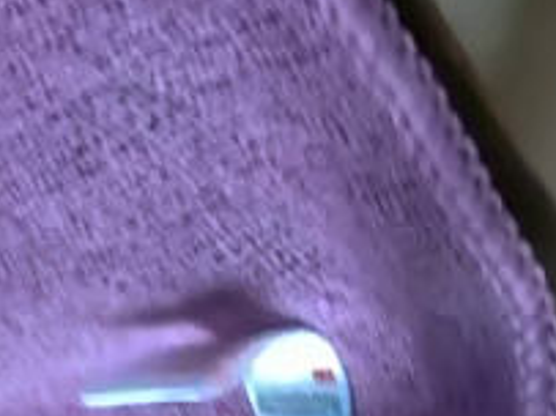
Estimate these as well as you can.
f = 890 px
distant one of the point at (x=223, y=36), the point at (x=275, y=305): the point at (x=275, y=305)
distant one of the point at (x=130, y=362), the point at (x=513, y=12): the point at (x=130, y=362)
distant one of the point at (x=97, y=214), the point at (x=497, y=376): the point at (x=97, y=214)
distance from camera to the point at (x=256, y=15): 3.1 in
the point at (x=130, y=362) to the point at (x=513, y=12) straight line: 3.5 in
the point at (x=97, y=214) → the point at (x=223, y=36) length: 1.5 in
